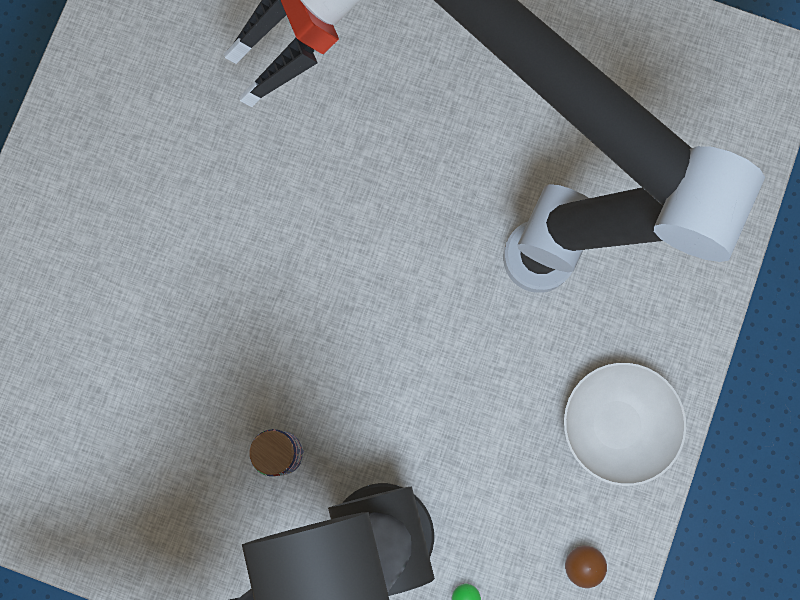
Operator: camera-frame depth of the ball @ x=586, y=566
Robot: Roughly 1.43 meters from the viewpoint.
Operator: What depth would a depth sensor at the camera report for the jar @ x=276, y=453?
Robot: It's 1.37 meters away.
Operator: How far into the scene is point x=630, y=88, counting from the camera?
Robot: About 1.59 meters from the camera.
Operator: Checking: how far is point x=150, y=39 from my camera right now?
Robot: Its depth is about 1.59 meters.
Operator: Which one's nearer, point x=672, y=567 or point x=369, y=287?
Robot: That would be point x=369, y=287.
